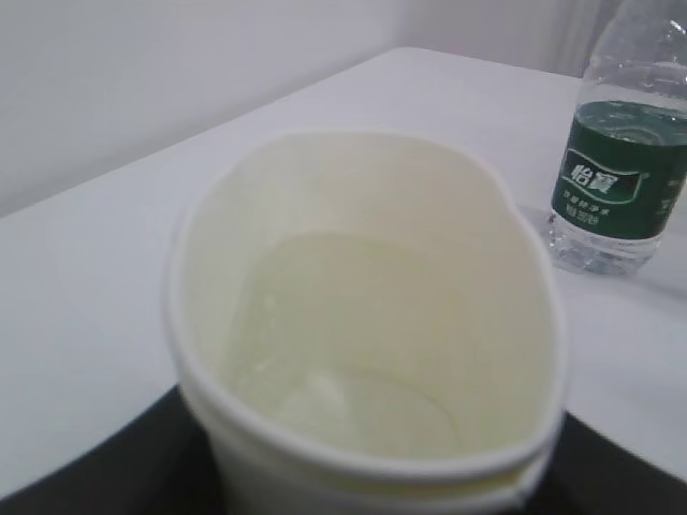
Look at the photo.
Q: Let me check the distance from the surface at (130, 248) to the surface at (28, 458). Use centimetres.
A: 13 centimetres
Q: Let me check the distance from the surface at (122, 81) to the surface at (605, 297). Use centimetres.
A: 33 centimetres
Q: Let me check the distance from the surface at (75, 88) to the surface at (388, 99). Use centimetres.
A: 29 centimetres
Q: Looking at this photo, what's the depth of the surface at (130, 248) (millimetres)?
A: 305 millimetres
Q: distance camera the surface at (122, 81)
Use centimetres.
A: 37 centimetres
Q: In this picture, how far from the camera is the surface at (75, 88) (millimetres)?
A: 340 millimetres
